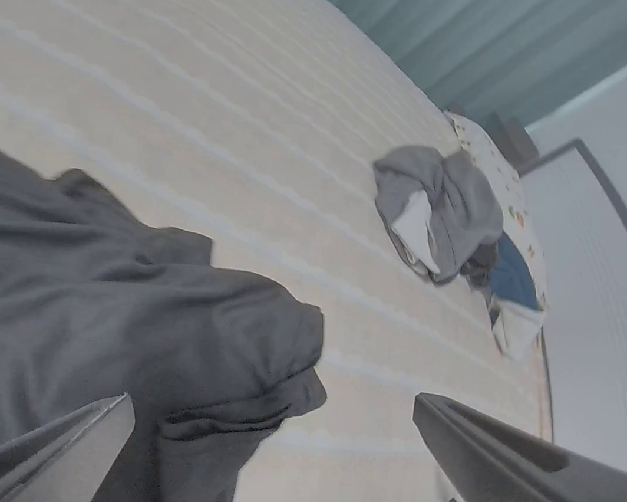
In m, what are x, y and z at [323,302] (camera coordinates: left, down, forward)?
(-0.010, 0.051, 0.299)

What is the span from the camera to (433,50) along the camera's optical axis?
1.271 m

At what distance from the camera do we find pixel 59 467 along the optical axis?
45mm

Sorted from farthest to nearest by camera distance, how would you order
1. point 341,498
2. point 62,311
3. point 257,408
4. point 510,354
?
1. point 510,354
2. point 341,498
3. point 257,408
4. point 62,311

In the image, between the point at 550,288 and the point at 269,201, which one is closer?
the point at 269,201

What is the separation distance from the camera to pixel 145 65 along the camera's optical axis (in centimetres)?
25.8

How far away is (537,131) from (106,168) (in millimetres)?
1886

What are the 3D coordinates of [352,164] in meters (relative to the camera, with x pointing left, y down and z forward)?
(-0.060, -0.128, 0.451)

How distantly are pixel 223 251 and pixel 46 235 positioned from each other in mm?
136

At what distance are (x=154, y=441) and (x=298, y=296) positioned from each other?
0.171 m

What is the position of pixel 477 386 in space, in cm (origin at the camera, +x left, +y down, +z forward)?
(-28.4, 22.8, 47.3)

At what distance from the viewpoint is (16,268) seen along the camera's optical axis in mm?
113

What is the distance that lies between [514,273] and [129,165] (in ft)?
2.232

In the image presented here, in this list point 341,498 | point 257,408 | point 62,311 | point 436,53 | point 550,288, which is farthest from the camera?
point 436,53

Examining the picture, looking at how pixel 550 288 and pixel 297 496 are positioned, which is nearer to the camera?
pixel 297 496

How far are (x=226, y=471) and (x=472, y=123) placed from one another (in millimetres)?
1401

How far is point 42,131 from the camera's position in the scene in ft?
0.550

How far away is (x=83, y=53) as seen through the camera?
8.33 inches

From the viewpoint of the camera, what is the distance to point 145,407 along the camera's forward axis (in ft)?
0.478

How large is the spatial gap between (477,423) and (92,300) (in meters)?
0.175

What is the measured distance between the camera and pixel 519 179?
127.5cm

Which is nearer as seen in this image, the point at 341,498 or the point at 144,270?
the point at 144,270

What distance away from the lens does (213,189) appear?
0.260 m
